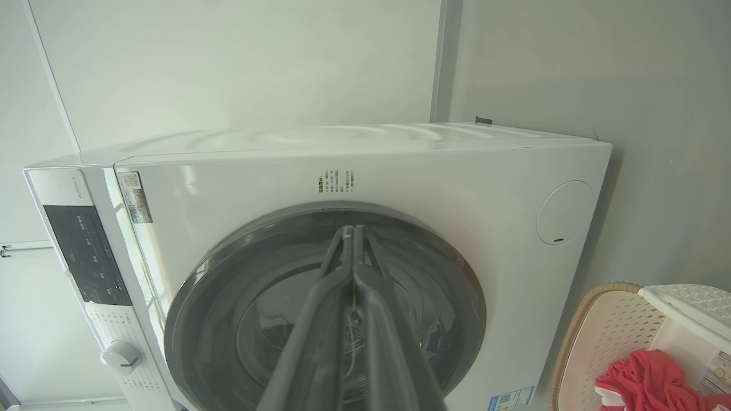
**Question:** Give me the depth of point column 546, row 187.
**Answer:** approximately 12.7 inches

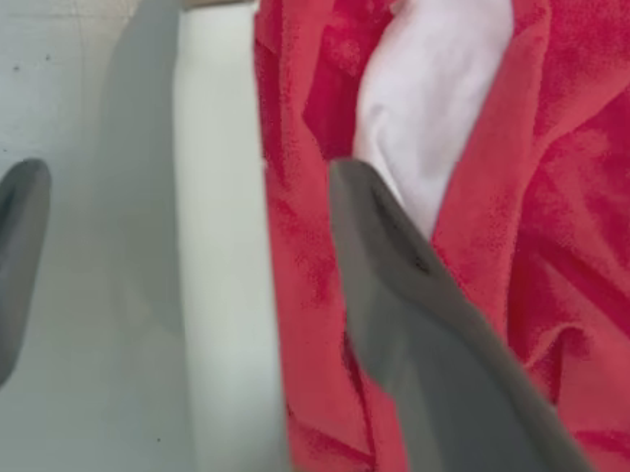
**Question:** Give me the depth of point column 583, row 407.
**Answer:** approximately 6.4 inches

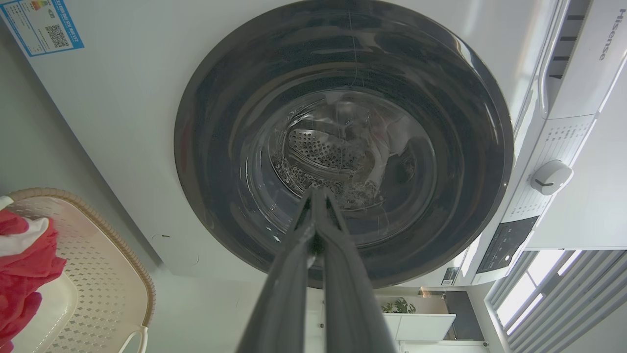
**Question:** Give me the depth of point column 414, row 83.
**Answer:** approximately 10.2 inches

